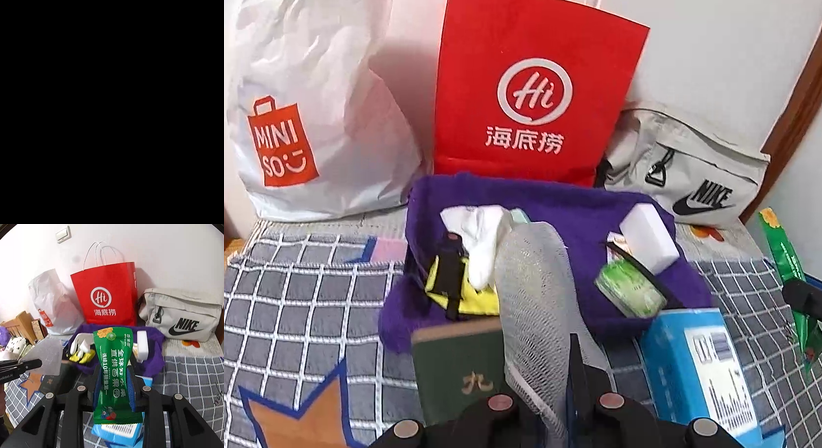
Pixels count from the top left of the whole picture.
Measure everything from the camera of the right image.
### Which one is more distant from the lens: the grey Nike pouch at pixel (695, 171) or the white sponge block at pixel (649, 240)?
The grey Nike pouch

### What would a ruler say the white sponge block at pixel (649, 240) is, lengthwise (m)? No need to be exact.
About 0.09 metres

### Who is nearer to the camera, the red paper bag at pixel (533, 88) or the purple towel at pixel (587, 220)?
The red paper bag

